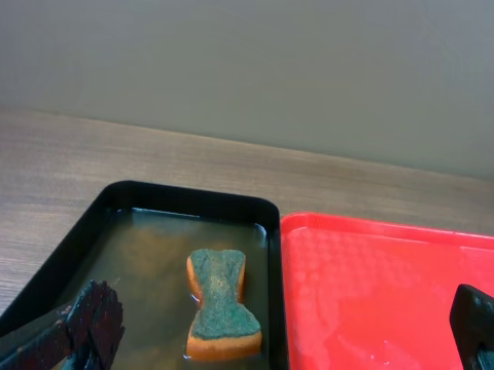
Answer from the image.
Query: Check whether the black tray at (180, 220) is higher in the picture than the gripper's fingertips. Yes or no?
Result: Yes
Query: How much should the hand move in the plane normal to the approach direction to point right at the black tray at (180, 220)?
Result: 11.9cm left; 13.0cm down
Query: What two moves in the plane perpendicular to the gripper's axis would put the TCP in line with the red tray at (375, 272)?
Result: 9.9cm right; 17.6cm down
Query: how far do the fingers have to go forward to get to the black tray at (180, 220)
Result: 25.2cm
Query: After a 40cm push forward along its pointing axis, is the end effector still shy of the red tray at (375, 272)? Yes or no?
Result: No
